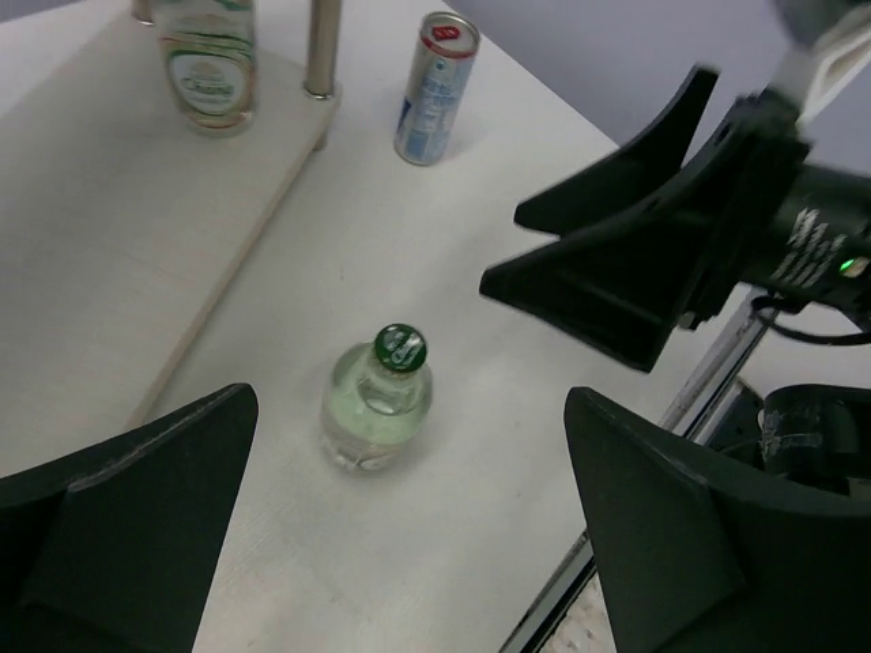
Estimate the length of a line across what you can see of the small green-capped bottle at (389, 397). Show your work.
Real size ≈ 6.2 cm
Opposite edges: (324, 397), (430, 397)
Apparent size = 430 − 324 = 106 px
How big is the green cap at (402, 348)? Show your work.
Real size ≈ 2.5 cm
Opposite edges: (374, 348), (426, 348)
Apparent size = 426 − 374 = 52 px
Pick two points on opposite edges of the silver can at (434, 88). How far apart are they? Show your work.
Real size ≈ 4.8 cm
Opposite edges: (408, 82), (461, 95)
Apparent size = √((461 − 408)² + (95 − 82)²) = 55 px
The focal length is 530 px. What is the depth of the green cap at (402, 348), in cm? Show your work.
Distance = focal length × real size / apparent size = 530 × 2.5 / 52 = 25.5 cm
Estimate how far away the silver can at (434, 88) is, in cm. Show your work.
Distance = focal length × real size / apparent size = 530 × 4.8 / 55 = 46.3 cm
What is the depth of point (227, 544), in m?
0.348
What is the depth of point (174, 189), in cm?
38.5
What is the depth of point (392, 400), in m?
0.284
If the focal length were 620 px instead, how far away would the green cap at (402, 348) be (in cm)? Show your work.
Distance = focal length × real size / apparent size = 620 × 2.5 / 52 = 29.8 cm
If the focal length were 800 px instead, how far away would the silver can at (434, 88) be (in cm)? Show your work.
Distance = focal length × real size / apparent size = 800 × 4.8 / 55 = 69.8 cm
